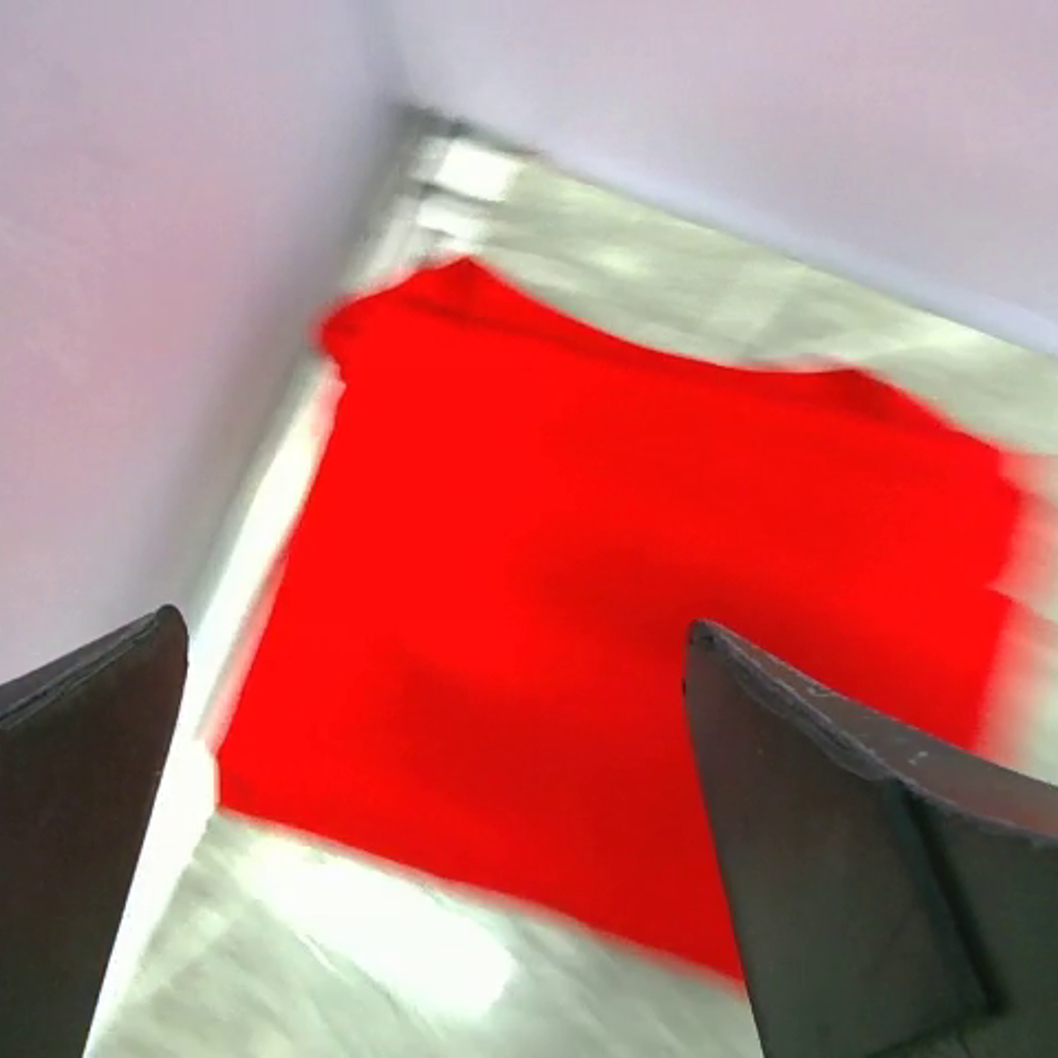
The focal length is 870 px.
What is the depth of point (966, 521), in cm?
30.9
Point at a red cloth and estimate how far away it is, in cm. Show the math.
Pixel: (545, 490)
Endpoints: (546, 905), (700, 362)
Span in the image = √((700 − 546)² + (905 − 362)²) = 564 px
Physical span ≈ 21.0 cm
Distance = focal length × physical span / span in the image = 870 × 21.0 / 564 = 32.4 cm
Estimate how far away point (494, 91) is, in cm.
32.0
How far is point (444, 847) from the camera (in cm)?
32.0
